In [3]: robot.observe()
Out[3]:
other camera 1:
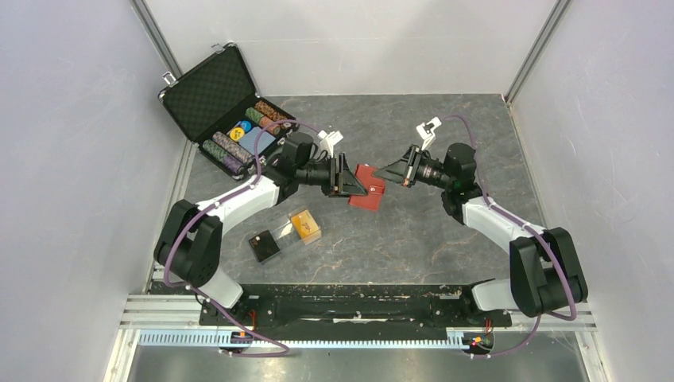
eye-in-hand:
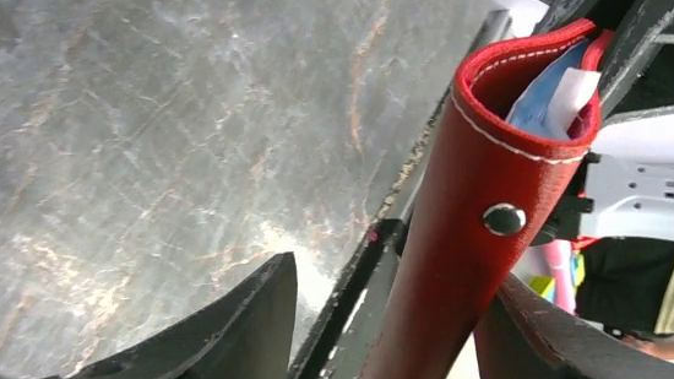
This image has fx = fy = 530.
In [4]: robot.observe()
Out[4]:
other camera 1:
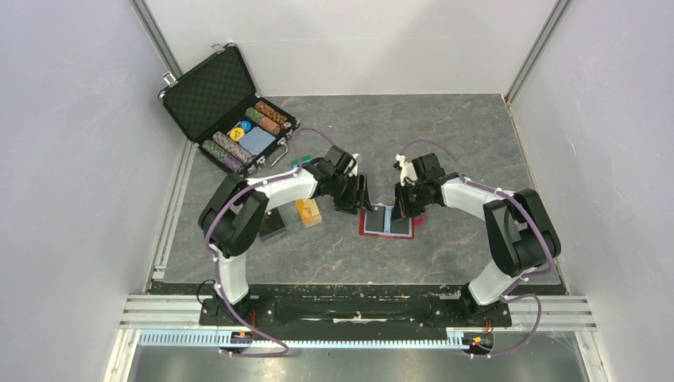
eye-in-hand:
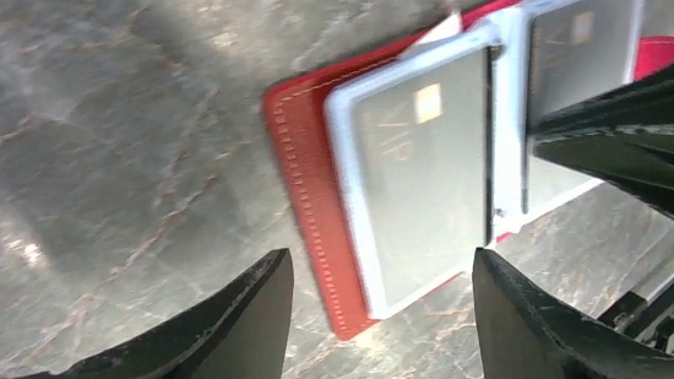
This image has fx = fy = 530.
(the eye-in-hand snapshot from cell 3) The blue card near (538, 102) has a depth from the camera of 101 millimetres.
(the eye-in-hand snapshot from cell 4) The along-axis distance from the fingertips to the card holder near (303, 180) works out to 24 millimetres.
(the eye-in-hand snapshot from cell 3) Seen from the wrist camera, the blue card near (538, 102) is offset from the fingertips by 30 millimetres to the right.
